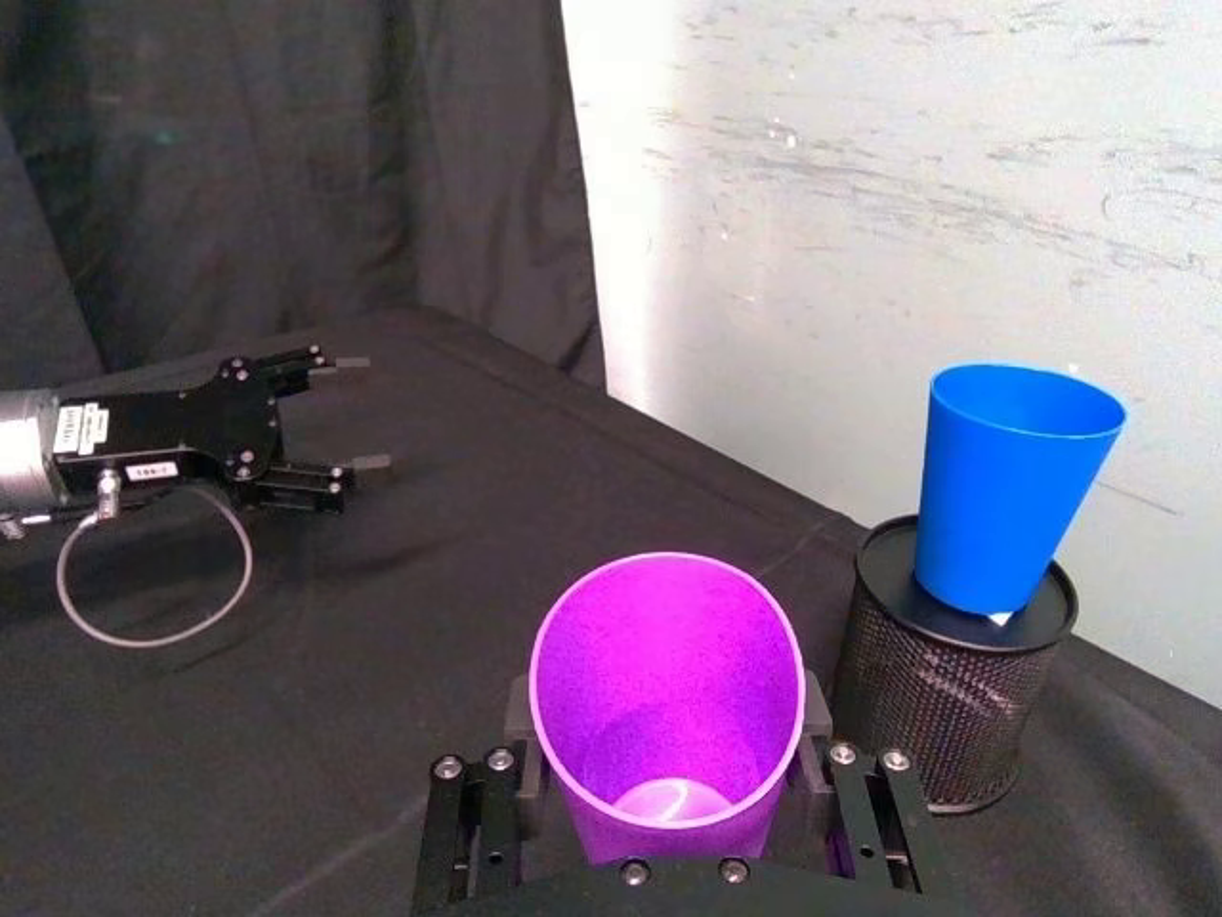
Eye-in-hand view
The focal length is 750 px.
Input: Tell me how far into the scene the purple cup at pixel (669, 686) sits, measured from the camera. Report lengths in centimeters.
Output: 18 cm
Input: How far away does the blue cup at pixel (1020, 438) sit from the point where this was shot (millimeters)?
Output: 242 mm
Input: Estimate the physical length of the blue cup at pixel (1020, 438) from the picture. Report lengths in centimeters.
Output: 9 cm
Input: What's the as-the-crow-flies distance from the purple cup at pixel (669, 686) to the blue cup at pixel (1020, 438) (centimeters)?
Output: 15 cm
